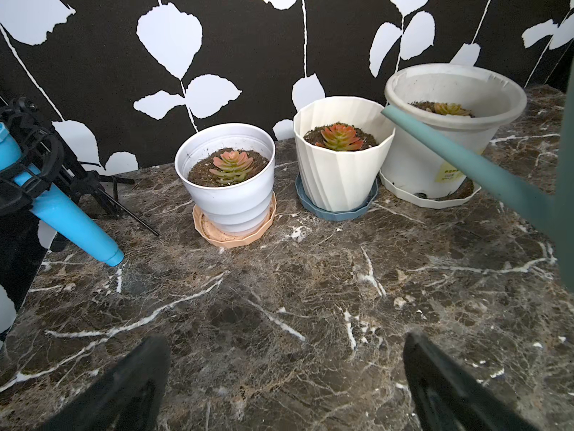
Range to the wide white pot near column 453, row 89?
approx. 38.6 cm
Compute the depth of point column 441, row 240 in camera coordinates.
approx. 34.8 cm
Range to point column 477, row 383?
approx. 6.9 cm
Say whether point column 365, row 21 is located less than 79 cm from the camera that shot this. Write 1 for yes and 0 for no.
1
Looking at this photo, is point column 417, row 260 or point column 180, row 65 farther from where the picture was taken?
point column 180, row 65
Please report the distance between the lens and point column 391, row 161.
approx. 39.0 cm
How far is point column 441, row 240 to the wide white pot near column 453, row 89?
approx. 23.1 cm
